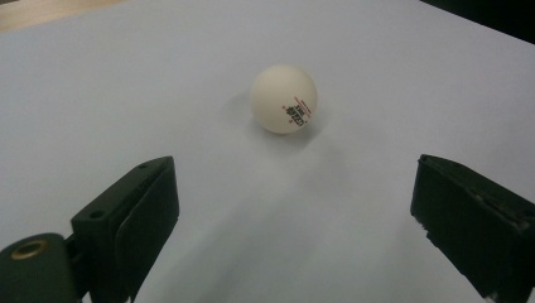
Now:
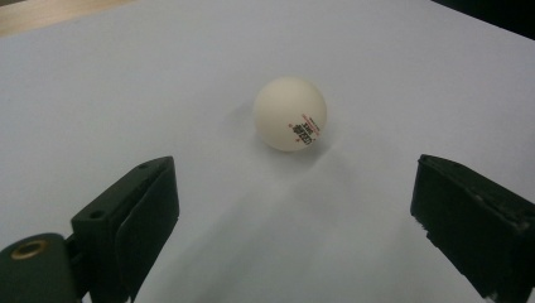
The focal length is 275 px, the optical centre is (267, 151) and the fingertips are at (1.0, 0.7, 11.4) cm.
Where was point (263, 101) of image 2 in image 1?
[258, 86]
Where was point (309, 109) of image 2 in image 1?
[301, 92]
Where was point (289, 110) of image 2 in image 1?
[282, 93]
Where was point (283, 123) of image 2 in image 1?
[277, 105]
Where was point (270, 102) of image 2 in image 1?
[265, 87]
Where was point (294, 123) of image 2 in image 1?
[287, 105]
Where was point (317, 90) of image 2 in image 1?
[308, 76]
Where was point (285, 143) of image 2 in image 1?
[279, 125]
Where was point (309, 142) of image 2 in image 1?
[302, 123]
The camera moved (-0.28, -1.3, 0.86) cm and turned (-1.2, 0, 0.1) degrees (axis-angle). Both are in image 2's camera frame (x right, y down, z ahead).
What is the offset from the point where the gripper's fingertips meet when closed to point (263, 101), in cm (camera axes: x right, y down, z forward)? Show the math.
Same point in image 1: (258, 86)
Lens distortion: small
Corrected for the turn = (258, 86) rotated by (1.2, 0, -0.1) degrees = (258, 80)
Parallax in y = 80 - 101 = -21 px
Pixels from centre = 80 - 151 = -71 px
Depth = (focal length × move down - pixels from centre × move ahead) / parallax = (275 × (-1.3) - (-71) × 0.86) / (-21) = (-357.5 - (-61.06)) / (-21) = -296.44 / (-21) = 14.1 cm
Right of the camera = (x - centre x) × depth / focal length = (263 - 267) × 14.1 / 275 = -0.2 cm
Down from the camera = (y - centre y) × depth / focal length = (101 - 151) × 14.1 / 275 = -2.6 cm
Offset = (right, down, depth) - fingertips = (-0.2, -2.6, 14.1) - (1.0, 0.7, 11.4) = (-1.2, -3.3, 2.7) cm
Would closing now pinch that exact spot? no
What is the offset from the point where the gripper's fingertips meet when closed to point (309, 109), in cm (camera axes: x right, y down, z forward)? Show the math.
Same point in image 1: (301, 92)
Lens distortion: small
Corrected for the turn = (301, 92) rotated by (1.2, 0, -0.1) degrees = (301, 86)
Parallax in y = 86 - 109 = -23 px
Pixels from centre = 86 - 151 = -65 px
Depth = (focal length × move down - pixels from centre × move ahead) / parallax = (275 × (-1.3) - (-65) × 0.86) / (-23) = (-357.5 - (-55.9)) / (-23) = -301.6 / (-23) = 13.1 cm
Right of the camera = (x - centre x) × depth / focal length = (309 - 267) × 13.1 / 275 = 2.0 cm
Down from the camera = (y - centre y) × depth / focal length = (109 - 151) × 13.1 / 275 = -2.0 cm
Offset = (right, down, depth) - fingertips = (2.0, -2.0, 13.1) - (1.0, 0.7, 11.4) = (1.0, -2.7, 1.7) cm
Would closing now pinch that exact spot? no
